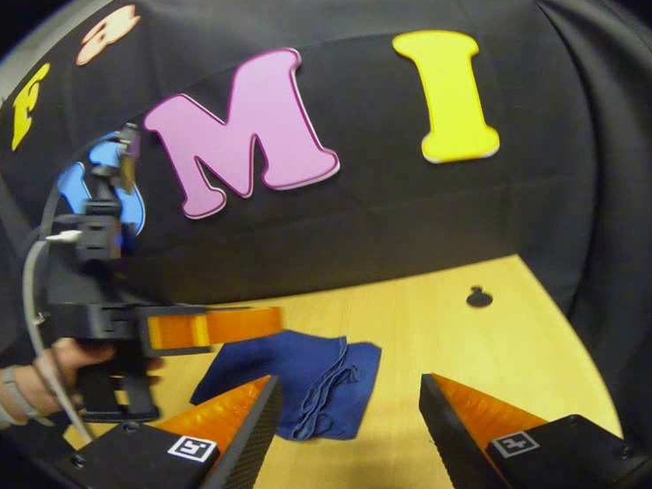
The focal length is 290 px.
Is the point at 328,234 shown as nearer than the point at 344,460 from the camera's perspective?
No

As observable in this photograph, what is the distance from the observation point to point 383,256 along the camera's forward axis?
60.8cm

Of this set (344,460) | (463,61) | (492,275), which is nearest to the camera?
(344,460)

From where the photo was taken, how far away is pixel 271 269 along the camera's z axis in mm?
653

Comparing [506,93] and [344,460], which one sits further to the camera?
[506,93]

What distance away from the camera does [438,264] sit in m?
0.606

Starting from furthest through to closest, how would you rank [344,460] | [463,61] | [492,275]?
[492,275] → [463,61] → [344,460]

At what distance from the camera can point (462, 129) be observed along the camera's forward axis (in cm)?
45.2

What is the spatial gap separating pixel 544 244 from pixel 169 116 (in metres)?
0.933

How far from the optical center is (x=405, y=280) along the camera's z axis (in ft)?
2.077

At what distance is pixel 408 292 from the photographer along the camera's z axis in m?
0.588

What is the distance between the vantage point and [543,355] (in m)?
0.302

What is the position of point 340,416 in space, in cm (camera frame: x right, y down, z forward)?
(1.8, 28.0, 33.5)

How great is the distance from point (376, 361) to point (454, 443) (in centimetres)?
38.4

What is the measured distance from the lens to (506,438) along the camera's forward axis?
2.28 inches

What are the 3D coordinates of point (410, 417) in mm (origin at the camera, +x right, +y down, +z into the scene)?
(114, 271, 308)

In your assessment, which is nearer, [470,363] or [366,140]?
[470,363]

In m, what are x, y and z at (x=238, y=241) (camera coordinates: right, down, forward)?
(-0.201, -0.008, 0.621)

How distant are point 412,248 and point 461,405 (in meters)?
0.517

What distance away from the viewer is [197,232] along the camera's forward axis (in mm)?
617

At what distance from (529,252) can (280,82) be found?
69.9 cm

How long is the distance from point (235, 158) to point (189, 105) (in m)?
0.182

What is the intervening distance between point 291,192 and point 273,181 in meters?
0.046
